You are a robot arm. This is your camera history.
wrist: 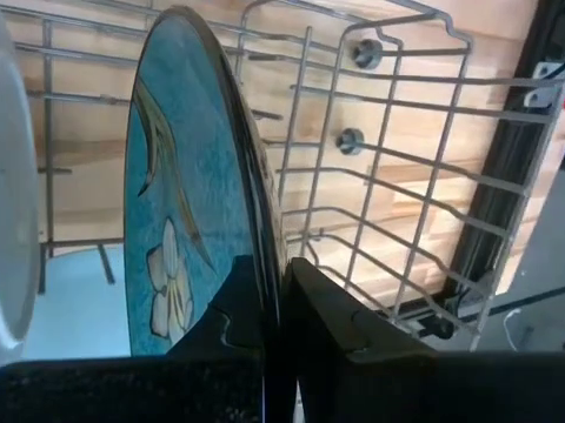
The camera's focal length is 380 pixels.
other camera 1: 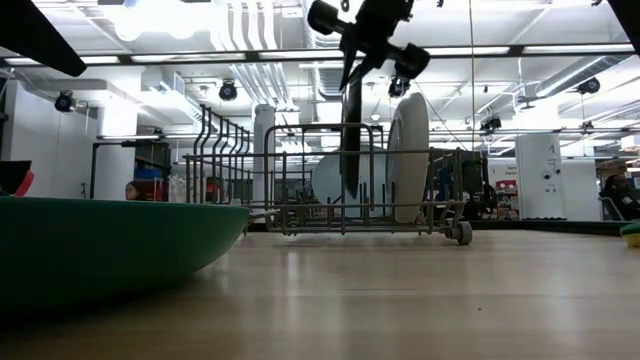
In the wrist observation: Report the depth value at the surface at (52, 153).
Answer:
10.0 in
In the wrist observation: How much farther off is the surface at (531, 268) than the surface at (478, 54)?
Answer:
88.8 in
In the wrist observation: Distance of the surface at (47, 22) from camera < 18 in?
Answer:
Yep
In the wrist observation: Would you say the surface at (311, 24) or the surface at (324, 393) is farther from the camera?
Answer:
The surface at (311, 24)
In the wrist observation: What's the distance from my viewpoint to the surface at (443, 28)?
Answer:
15.7 in
